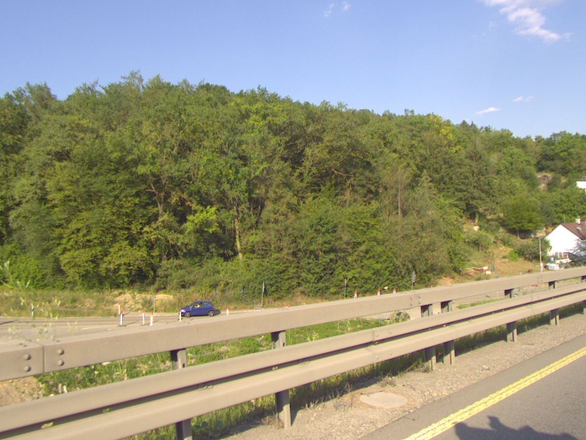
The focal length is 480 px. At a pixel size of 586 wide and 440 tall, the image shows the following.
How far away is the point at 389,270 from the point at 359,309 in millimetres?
11007

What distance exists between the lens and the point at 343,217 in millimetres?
60917

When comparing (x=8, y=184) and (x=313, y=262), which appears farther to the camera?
(x=8, y=184)

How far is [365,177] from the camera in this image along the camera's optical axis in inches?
2936

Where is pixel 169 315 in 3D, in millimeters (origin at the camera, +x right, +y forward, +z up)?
(-12670, 48246, -9505)

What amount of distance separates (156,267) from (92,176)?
1248cm

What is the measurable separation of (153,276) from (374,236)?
90.4 feet

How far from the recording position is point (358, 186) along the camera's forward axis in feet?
245

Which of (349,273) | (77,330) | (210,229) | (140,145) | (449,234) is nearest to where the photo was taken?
(77,330)

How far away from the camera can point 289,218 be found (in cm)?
5901

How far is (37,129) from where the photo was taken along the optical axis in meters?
68.1

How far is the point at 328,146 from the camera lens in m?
76.8

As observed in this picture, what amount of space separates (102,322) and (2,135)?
35092mm

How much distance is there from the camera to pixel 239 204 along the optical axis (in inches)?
2341

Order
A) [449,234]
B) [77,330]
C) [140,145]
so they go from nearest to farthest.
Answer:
1. [77,330]
2. [140,145]
3. [449,234]

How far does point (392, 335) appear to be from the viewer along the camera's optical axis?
42503 mm

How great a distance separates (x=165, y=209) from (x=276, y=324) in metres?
30.1

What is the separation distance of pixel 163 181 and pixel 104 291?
48.5 feet

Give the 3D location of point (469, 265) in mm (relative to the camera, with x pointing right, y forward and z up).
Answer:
(28423, 81700, -7129)

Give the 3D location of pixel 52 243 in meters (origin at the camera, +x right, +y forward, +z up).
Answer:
(-27.31, 52.13, -2.54)

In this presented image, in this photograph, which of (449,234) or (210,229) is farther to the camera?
(449,234)

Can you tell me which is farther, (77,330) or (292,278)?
(292,278)

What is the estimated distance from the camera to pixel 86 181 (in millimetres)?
51667
